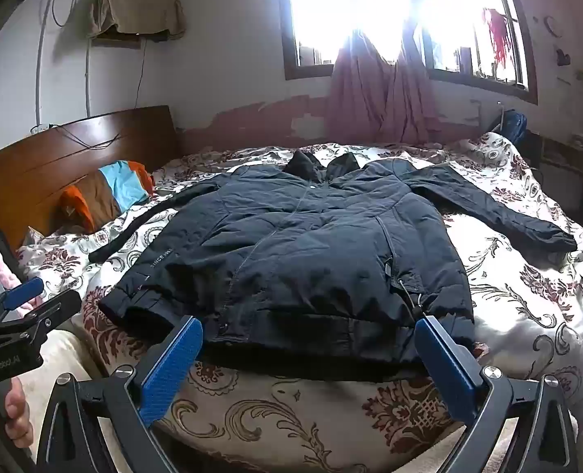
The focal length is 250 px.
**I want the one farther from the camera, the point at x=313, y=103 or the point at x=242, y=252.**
point at x=313, y=103

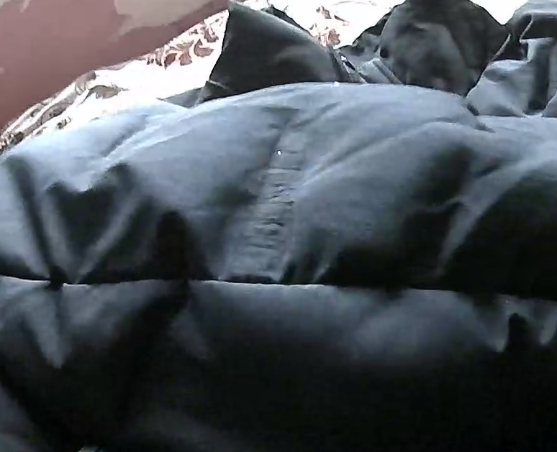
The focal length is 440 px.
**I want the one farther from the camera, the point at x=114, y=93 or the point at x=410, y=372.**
point at x=114, y=93

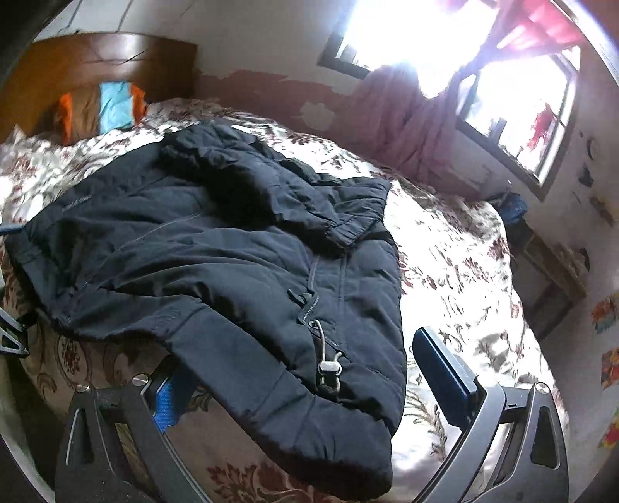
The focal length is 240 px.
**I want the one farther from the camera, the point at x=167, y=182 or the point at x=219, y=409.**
point at x=167, y=182

